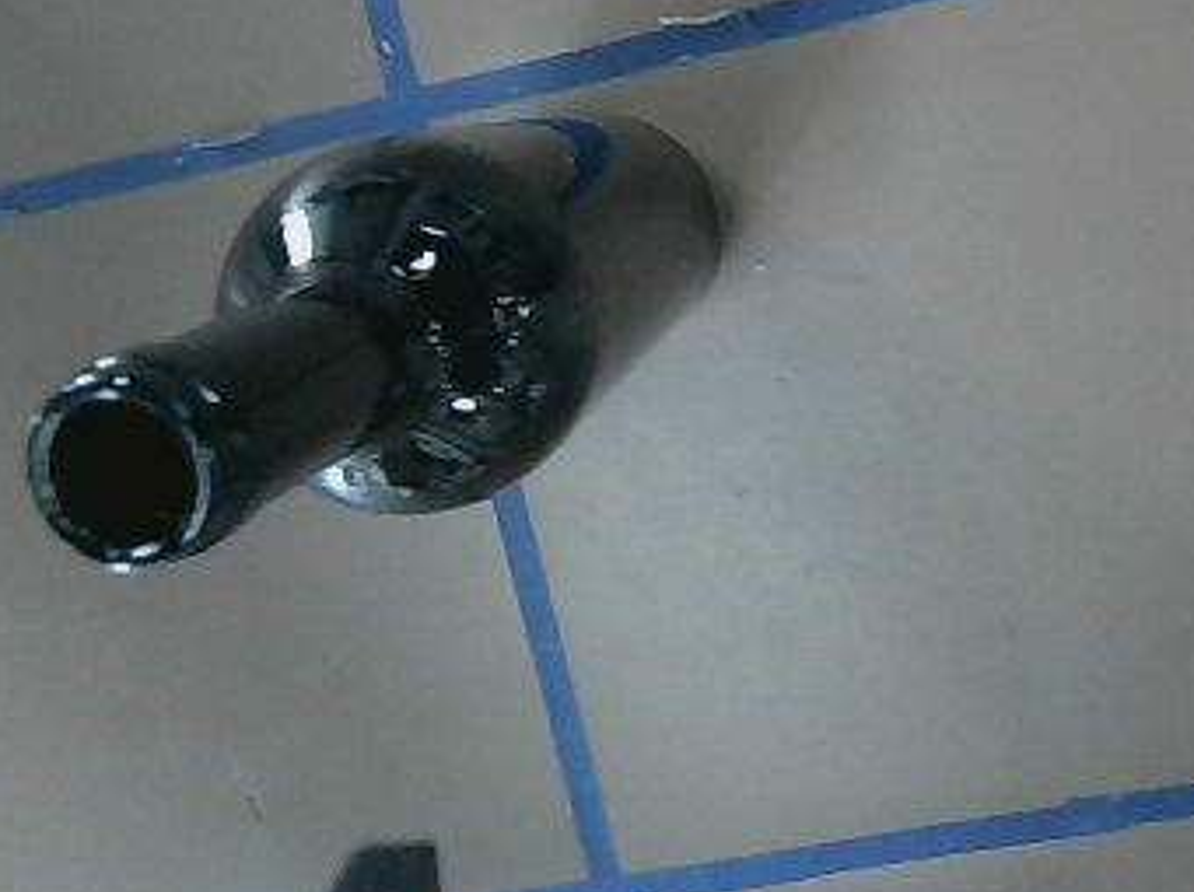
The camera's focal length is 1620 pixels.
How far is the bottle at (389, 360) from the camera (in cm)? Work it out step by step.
Physical size ≈ 6.8 cm
Edges: (253, 214), (503, 483)
Apparent size = √((503 − 253)² + (483 − 214)²) = 367 px
Distance from the camera = focal length × physical size ÷ apparent size = 1620 × 6.8 ÷ 367 = 30.0 cm
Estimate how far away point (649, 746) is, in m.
0.47
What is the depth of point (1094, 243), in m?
0.44
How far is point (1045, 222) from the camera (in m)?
0.44
